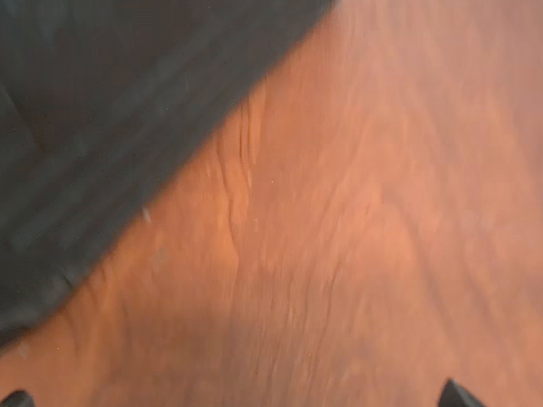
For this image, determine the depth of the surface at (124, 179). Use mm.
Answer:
Around 180 millimeters.
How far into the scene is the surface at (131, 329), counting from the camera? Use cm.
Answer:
Around 18.8 centimeters.
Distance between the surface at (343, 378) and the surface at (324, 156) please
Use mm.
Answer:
Around 114 millimeters.
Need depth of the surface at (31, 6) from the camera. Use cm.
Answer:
Around 11.1 centimeters.
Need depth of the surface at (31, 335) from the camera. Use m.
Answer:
Around 0.185 meters.
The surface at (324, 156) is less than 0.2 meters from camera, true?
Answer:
No.
